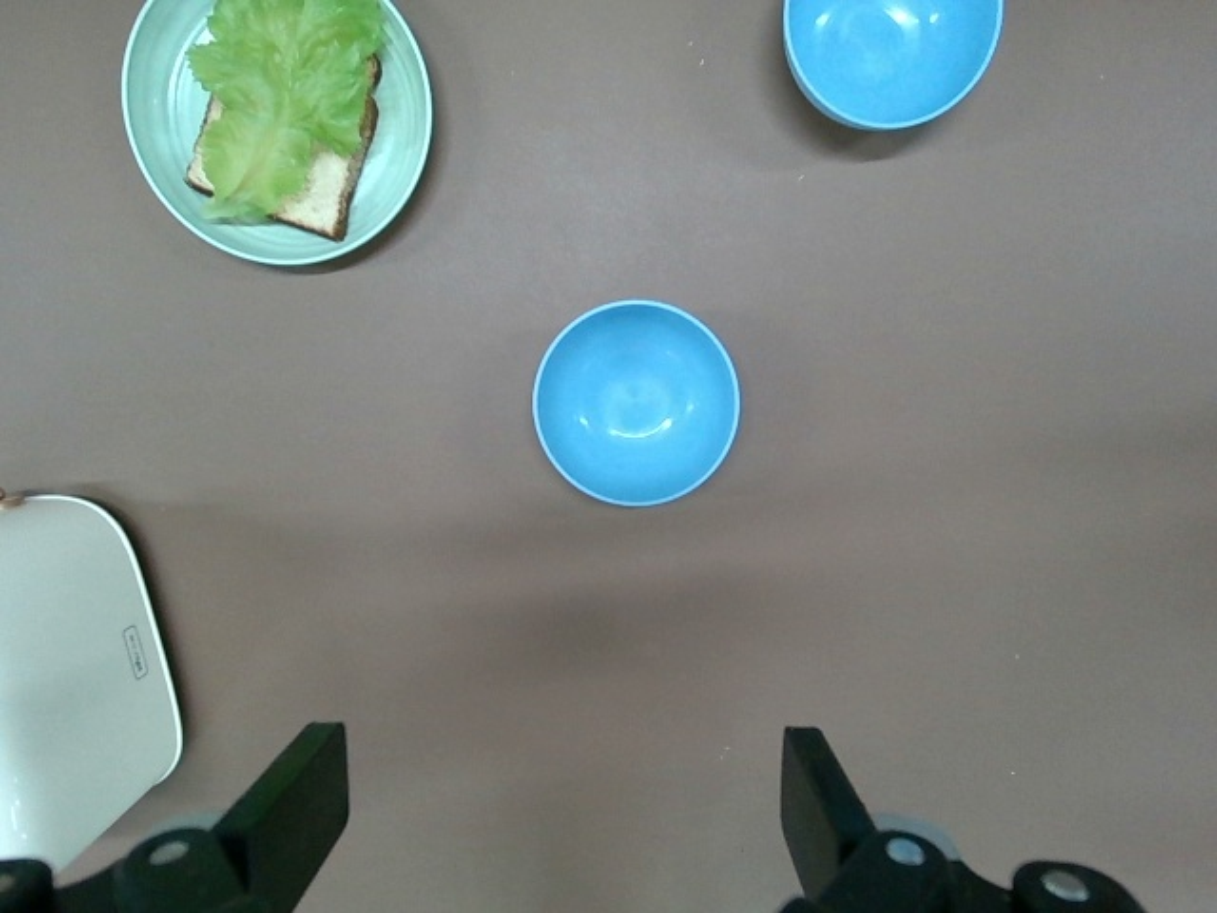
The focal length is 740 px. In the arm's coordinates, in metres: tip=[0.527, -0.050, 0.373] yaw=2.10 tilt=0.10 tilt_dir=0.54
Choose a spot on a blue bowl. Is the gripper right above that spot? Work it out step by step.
Blue bowl: at (636, 394)
Going straight down, the gripper lands at: (599, 457)
Gap right in the image ≈ 0.027 m
Gap up in the image ≈ 0.044 m
Image right, in the arm's axes = (cos(yaw), sin(yaw)) = (cos(2.10), sin(2.10)) = (-0.505, 0.863)
Image up, in the arm's axes = (-sin(yaw), cos(yaw)) = (-0.863, -0.505)
Move = gap right * image right + gap up * image up = 0.027 * (-0.505, 0.863) + 0.044 * (-0.863, -0.505) = (-0.052, 0.001) m
New position = tip + move = (0.527, -0.050) + (-0.052, 0.001) = (0.475, -0.049) m
Length of the move = sqrt((-0.052)^2 + 0.001^2) = 0.052 m
Lined up (within 0.02 m)? 0.052 >= 0.02, so no
